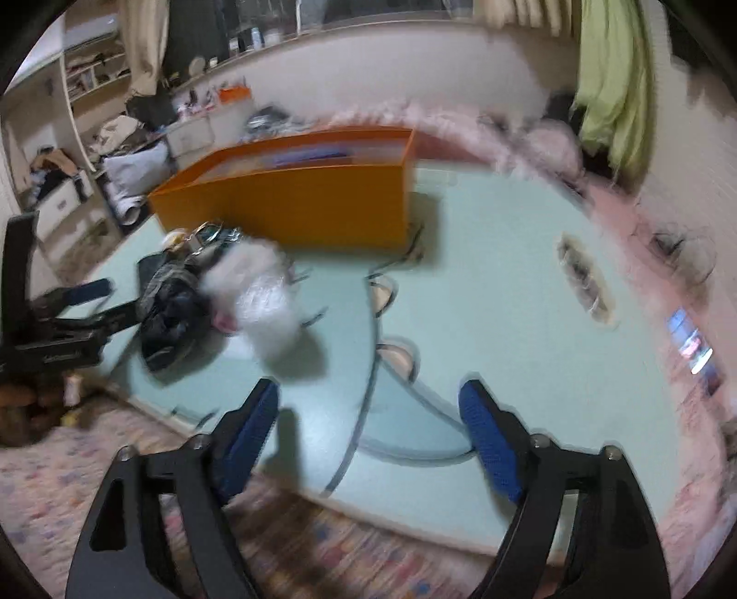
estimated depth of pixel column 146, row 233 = 29.3 cm
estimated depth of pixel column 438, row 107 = 108.4 cm
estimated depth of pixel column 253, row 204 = 17.9 cm
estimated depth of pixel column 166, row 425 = 11.6 cm
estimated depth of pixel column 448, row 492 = 9.2 cm
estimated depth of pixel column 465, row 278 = 17.6 cm
